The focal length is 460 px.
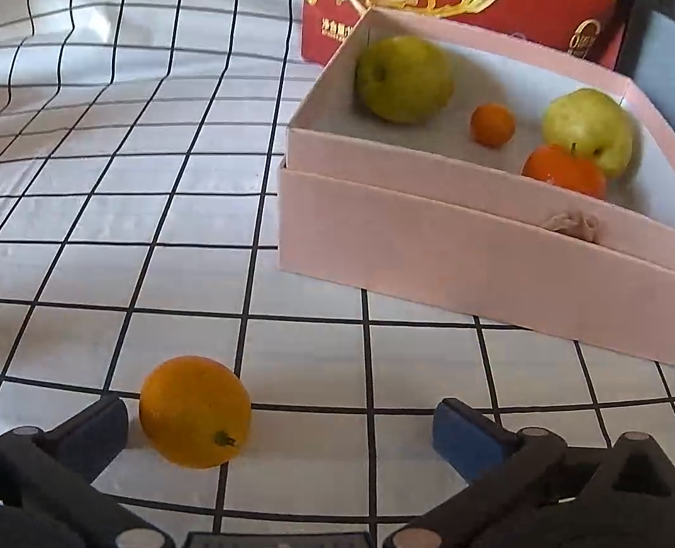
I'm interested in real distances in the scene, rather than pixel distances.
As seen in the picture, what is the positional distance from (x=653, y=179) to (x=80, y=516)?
0.30 metres

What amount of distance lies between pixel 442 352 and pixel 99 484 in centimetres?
13.1

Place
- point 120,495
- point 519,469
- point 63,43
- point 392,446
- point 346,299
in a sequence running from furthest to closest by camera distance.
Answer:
point 63,43 → point 346,299 → point 392,446 → point 120,495 → point 519,469

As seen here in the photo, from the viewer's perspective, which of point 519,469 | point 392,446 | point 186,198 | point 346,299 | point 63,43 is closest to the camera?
point 519,469

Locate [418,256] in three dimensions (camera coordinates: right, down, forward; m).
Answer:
(0.030, -0.006, 0.173)

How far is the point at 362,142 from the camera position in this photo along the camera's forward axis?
14.7 cm

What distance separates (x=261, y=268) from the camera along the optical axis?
0.20 m

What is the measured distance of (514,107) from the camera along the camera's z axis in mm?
299

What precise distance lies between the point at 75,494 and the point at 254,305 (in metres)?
0.13

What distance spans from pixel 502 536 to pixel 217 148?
251 mm

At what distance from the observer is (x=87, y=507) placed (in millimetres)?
57

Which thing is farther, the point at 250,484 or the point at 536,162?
the point at 536,162

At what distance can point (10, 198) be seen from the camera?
0.22 m

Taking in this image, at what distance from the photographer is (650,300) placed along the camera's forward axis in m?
0.16

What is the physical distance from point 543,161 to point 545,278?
0.291 ft

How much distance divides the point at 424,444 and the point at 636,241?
0.10 metres

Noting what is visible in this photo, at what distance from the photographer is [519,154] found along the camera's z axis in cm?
28.1

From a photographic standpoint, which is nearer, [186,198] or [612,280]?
[612,280]

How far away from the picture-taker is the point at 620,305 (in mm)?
164

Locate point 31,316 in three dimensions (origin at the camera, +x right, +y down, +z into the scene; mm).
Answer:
(-127, 17, 167)

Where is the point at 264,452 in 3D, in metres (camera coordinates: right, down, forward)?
(-0.022, 0.057, 0.141)

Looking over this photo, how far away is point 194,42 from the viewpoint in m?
0.33

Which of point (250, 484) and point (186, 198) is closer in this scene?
point (250, 484)
